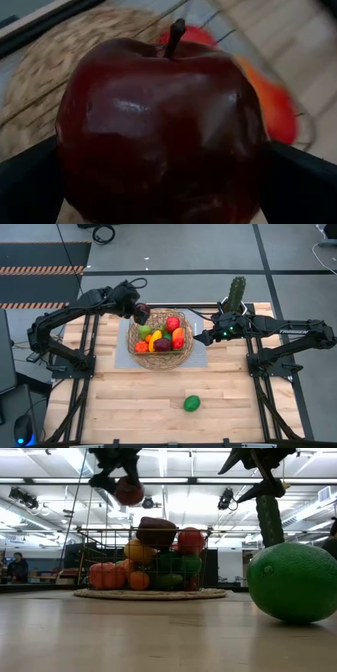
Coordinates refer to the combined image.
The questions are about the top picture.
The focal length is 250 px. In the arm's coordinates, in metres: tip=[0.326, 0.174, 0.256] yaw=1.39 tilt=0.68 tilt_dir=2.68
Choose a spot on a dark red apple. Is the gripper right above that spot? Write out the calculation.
Dark red apple: pixel (158, 132)
Where the gripper would land: (160, 143)
Offset right in the picture ≈ -0.013 m
Offset up in the picture ≈ -0.002 m
Picture right, in the arm's axes = (cos(yaw), sin(yaw)) = (cos(1.39), sin(1.39)) = (0.180, 0.984)
Picture up, in the arm's axes = (-sin(yaw), cos(yaw)) = (-0.984, 0.180)
Move = offset right · picture right + offset up · picture up = -0.013 · (0.180, 0.984) + (-0.002) · (-0.984, 0.180) = (0.000, -0.013) m
Goal = tip + move = (0.326, 0.174) + (0.000, -0.013) = (0.326, 0.161) m
Length of the move = √(0.000² + (-0.013)²) = 0.013 m
Lined up (within 0.02 m)? 0.013 < 0.02, so yes
